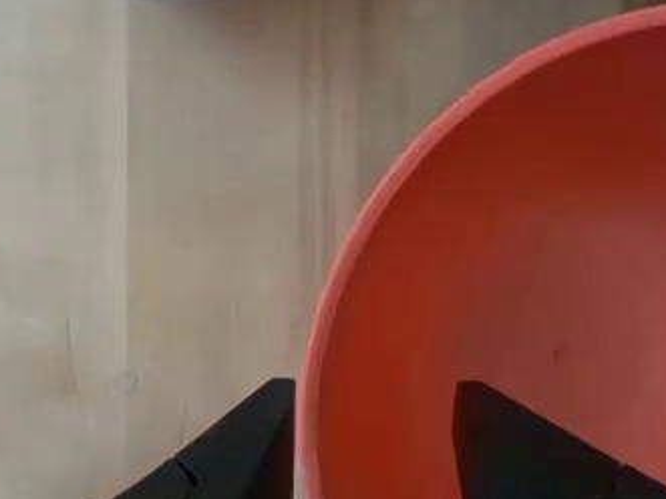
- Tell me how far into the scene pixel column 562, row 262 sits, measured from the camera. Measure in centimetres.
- 17.6 cm
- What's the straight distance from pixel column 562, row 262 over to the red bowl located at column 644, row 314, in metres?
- 0.029 m
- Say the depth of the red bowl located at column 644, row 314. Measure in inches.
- 7.1 in
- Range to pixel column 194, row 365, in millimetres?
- 187 mm
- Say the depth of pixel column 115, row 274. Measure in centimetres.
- 18.5 cm
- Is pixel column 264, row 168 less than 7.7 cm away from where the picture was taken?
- No
